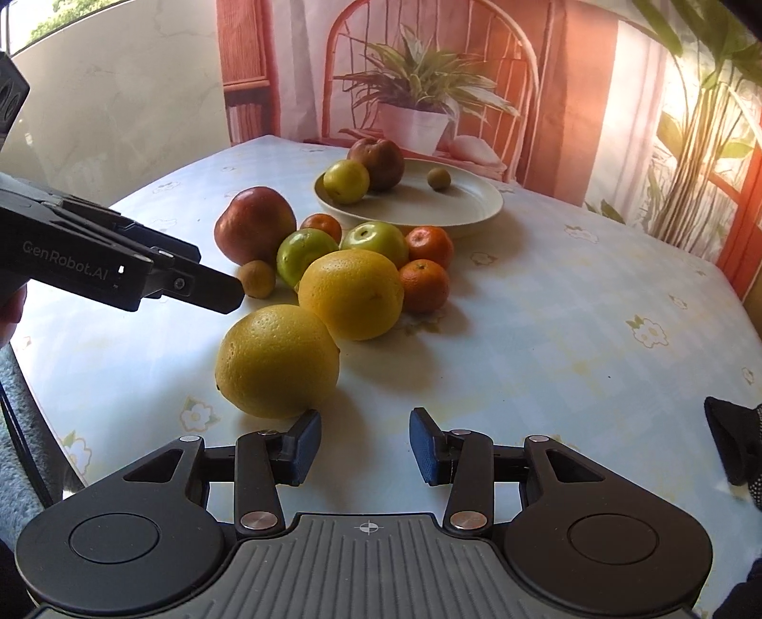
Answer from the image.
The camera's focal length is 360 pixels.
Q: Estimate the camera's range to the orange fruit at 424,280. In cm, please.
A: 22.2 centimeters.
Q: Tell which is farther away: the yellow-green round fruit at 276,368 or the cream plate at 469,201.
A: The cream plate sits farther back.
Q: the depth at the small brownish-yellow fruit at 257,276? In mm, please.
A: Approximately 237 millimeters.
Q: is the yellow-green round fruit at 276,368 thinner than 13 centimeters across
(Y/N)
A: Y
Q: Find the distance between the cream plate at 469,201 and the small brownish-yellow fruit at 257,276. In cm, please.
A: approx 25.1 centimeters
